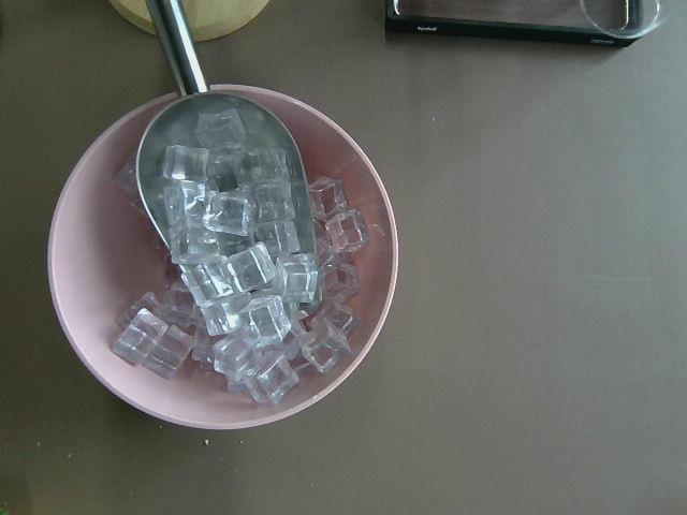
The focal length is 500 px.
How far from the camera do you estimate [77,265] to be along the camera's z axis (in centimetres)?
29.6

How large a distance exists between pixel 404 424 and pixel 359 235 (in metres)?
0.152

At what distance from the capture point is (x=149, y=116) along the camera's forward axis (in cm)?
29.7

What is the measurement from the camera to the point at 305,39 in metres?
0.404

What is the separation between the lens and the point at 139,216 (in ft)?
1.127

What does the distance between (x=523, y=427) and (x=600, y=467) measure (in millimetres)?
68

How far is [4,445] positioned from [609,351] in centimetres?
46.1

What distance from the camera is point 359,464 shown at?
1.219 feet

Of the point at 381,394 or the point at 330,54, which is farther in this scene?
the point at 330,54

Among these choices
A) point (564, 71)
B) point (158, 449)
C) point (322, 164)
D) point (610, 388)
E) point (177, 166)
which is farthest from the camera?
point (564, 71)

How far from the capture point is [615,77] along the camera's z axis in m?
0.419

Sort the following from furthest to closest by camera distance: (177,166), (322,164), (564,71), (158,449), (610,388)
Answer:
(564,71), (610,388), (158,449), (322,164), (177,166)

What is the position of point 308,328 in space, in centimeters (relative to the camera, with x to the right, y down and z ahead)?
(-2.3, 4.7, 31.7)

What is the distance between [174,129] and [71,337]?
132mm

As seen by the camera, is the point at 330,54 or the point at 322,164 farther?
the point at 330,54

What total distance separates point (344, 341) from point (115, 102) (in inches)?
10.37

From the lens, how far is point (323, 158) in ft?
1.086

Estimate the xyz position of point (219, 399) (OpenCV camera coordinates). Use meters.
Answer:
(-0.079, 0.090, 0.312)

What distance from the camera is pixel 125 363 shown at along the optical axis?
30.0 cm

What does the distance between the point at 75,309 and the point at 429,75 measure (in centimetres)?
31.2

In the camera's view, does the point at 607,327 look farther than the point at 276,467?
Yes

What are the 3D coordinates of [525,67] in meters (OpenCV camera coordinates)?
(0.151, -0.158, 0.414)

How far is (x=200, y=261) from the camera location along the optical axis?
0.294m
